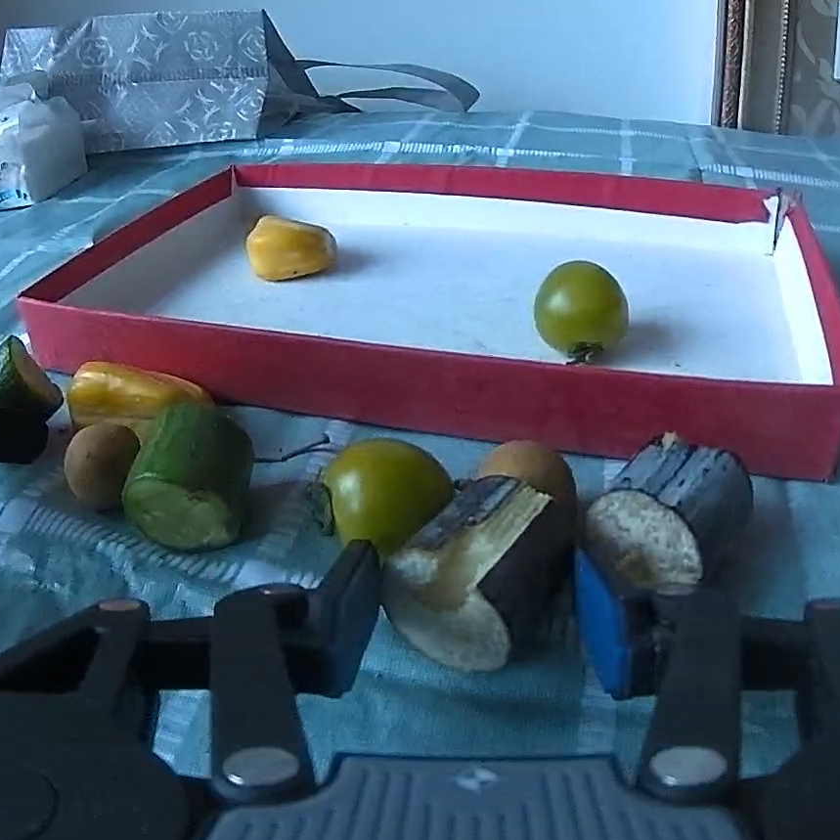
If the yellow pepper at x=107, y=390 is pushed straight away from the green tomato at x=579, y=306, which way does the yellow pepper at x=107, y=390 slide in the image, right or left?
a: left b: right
a
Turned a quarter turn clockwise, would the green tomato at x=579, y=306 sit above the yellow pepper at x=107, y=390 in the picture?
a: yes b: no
b
